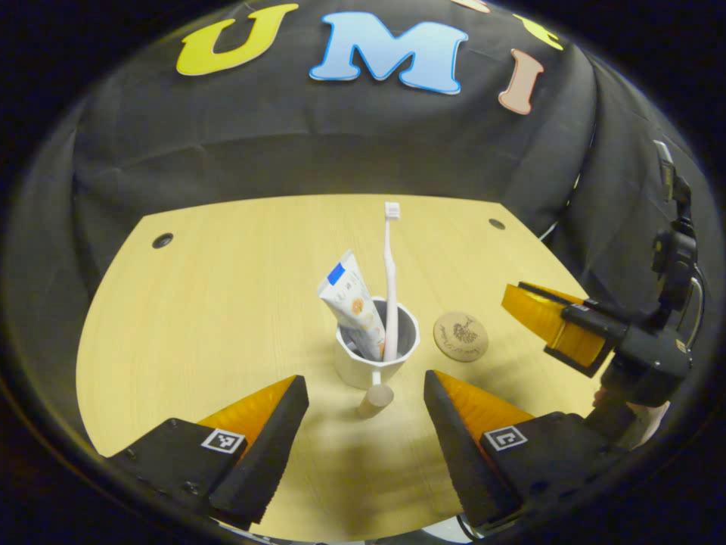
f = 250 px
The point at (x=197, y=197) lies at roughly 56.1 cm from the camera.
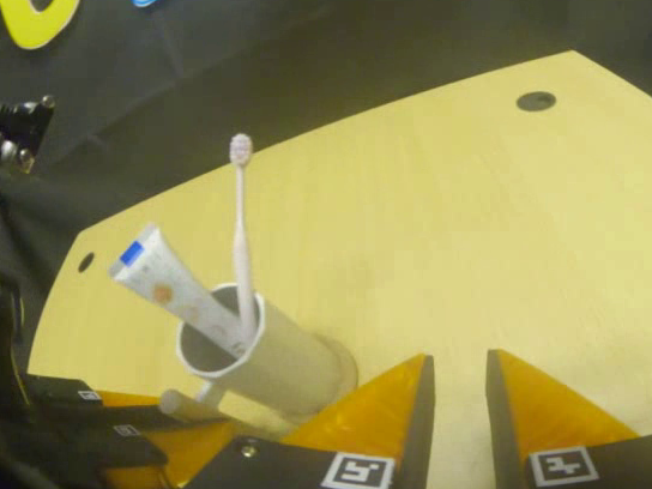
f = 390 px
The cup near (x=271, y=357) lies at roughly 22.2 cm from the camera.
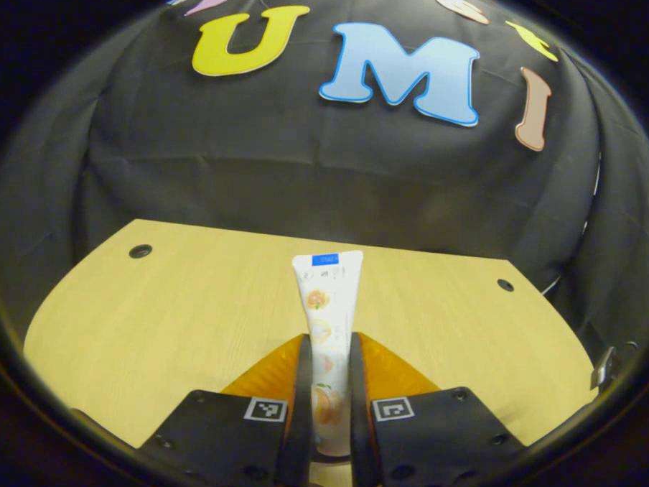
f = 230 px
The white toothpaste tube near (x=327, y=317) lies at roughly 12.2 cm from the camera.
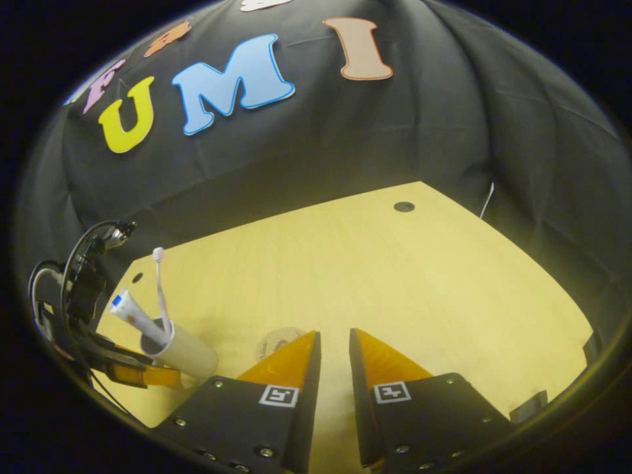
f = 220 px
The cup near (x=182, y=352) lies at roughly 18.1 cm from the camera.
